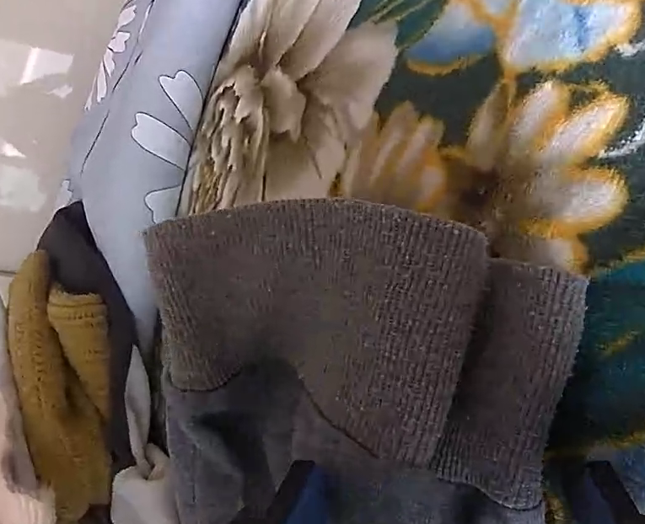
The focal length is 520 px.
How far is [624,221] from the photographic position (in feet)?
0.348

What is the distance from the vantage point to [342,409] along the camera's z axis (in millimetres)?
115

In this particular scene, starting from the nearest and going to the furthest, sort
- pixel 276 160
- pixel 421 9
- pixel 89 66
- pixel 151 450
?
pixel 421 9 → pixel 276 160 → pixel 151 450 → pixel 89 66

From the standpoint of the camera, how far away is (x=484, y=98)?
150mm

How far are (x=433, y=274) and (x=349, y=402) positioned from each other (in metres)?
0.035

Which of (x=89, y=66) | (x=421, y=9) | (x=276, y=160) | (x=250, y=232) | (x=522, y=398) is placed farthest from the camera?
(x=89, y=66)

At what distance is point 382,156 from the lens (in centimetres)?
19.0

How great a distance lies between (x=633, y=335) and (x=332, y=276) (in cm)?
7.0

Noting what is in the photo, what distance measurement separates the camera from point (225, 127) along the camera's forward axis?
0.342 metres

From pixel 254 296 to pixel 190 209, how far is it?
267 millimetres

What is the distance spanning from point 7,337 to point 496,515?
43.2 centimetres

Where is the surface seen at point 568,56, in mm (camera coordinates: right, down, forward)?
(64, -60, 125)

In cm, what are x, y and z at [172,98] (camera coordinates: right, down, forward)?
(-11.7, -12.3, 36.7)

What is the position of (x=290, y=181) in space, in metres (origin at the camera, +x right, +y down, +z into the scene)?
(-0.016, -0.039, 0.250)

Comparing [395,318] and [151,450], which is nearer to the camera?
[395,318]

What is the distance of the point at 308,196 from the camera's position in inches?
9.17

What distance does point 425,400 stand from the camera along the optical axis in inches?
4.16

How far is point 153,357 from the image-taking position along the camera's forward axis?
0.402 m

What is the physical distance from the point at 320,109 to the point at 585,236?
15.3 centimetres

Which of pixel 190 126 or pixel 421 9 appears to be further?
pixel 190 126

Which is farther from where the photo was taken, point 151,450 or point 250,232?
point 151,450

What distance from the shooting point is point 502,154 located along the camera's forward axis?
14.1 centimetres

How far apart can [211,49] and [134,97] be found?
68mm
